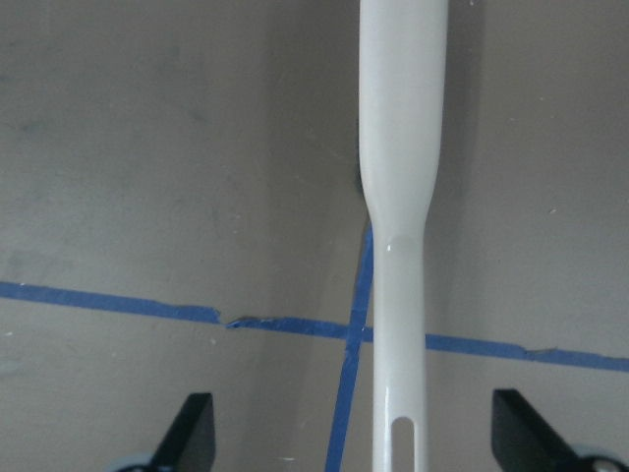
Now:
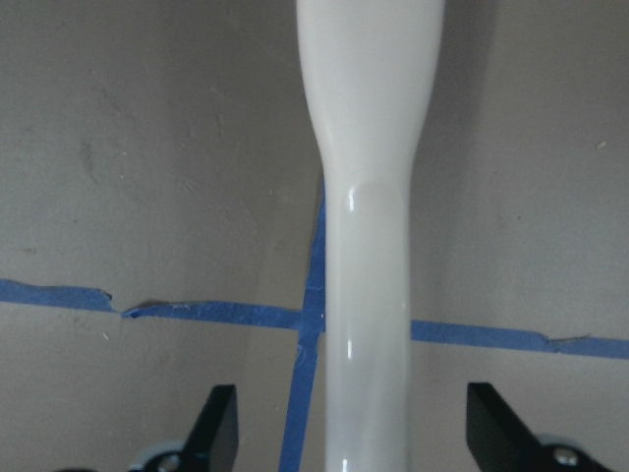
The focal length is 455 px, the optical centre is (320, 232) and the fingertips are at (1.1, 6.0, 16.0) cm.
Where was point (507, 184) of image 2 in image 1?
[489, 237]
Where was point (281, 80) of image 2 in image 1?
[340, 171]
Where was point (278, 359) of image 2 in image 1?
[331, 361]
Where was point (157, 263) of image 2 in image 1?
[253, 289]
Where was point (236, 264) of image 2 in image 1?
[305, 291]
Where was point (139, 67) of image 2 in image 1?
[251, 163]
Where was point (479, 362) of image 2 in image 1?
[476, 367]
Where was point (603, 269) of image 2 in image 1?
[563, 298]
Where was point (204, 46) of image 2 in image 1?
[293, 151]
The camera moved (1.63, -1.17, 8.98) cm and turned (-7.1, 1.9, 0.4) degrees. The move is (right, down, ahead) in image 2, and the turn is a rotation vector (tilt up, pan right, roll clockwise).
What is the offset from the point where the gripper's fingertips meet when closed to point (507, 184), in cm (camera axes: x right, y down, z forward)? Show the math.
Same point in image 1: (489, 237)
Lens distortion: small
With the camera's turn undone = (489, 237) rotated by (7.1, -1.9, -0.4) degrees = (473, 180)
Shift in x = 473 - 507 = -34 px
Pixels from centre = 473 - 320 = 153 px
Depth = (focal length × move right - pixels from centre × move ahead) / shift = (455 × 1.63 - 153 × 8.98) / (-34) = (741.65 - 1373.94) / (-34) = -632.29 / (-34) = 18.6 cm
Right of the camera = (x - centre x) × depth / focal length = (507 - 320) × 18.6 / 455 = 7.6 cm
Down from the camera = (y - centre y) × depth / focal length = (184 - 232) × 18.6 / 455 = -2.0 cm
Offset = (right, down, depth) - fingertips = (7.6, -2.0, 18.6) - (1.1, 6.0, 16.0) = (6.5, -8.0, 2.6) cm
Between the fingers? no
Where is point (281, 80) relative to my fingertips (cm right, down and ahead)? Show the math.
Same point in image 1: (340, 171)
Lens distortion: small
With the camera's turn undone = (340, 171) rotated by (7.1, -1.9, -0.4) degrees = (325, 112)
Shift in x = 325 - 281 = 44 px
Pixels from centre = 325 - 320 = 5 px
Depth = (focal length × move right - pixels from centre × move ahead) / shift = (455 × 1.63 - 5 × 8.98) / 44 = (741.65 - 44.9) / 44 = 696.75 / 44 = 15.8 cm
Right of the camera = (x - centre x) × depth / focal length = (281 - 320) × 15.8 / 455 = -1.4 cm
Down from the camera = (y - centre y) × depth / focal length = (80 - 232) × 15.8 / 455 = -5.3 cm
Offset = (right, down, depth) - fingertips = (-1.4, -5.3, 15.8) - (1.1, 6.0, 16.0) = (-2.5, -11.3, -0.2) cm
Between the fingers? no
